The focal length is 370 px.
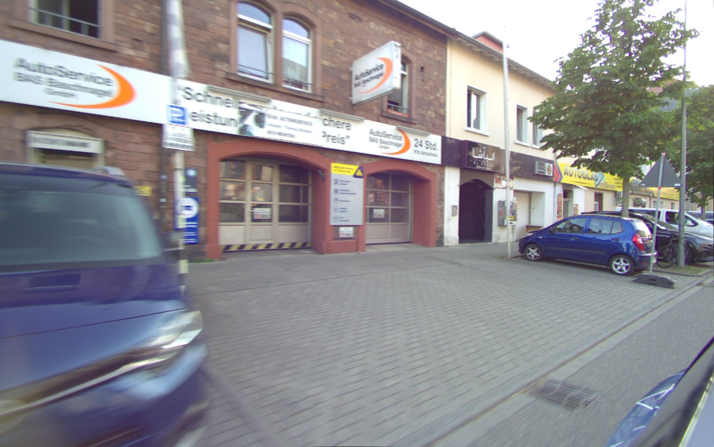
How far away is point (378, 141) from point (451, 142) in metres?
3.62

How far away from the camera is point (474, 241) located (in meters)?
15.1

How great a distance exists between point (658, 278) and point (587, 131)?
486 cm

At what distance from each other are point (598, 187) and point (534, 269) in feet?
56.0

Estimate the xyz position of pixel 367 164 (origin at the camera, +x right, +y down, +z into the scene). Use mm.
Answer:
(485, -1660, 11577)

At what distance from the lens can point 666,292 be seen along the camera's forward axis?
24.7ft

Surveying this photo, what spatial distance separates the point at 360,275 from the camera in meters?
7.86

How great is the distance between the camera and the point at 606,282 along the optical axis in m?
8.33

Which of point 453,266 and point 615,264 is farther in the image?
point 615,264

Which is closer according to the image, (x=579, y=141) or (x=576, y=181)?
(x=579, y=141)

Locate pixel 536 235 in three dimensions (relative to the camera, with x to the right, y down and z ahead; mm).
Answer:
(5770, 502, 11586)

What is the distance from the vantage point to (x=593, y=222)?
10.6m

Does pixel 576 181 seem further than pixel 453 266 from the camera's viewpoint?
Yes

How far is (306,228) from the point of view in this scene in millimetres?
11513

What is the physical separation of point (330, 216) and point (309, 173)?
65.1 inches

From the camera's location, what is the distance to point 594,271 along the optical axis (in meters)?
9.65

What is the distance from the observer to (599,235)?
10238mm

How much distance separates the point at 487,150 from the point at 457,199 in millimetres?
2428

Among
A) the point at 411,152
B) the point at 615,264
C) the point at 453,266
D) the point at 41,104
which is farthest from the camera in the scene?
the point at 411,152

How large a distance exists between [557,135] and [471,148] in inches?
117

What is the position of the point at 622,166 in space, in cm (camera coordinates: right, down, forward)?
(863, -161, 1180)

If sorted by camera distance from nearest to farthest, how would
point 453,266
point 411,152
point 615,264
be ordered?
1. point 453,266
2. point 615,264
3. point 411,152

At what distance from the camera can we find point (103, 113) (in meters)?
7.27
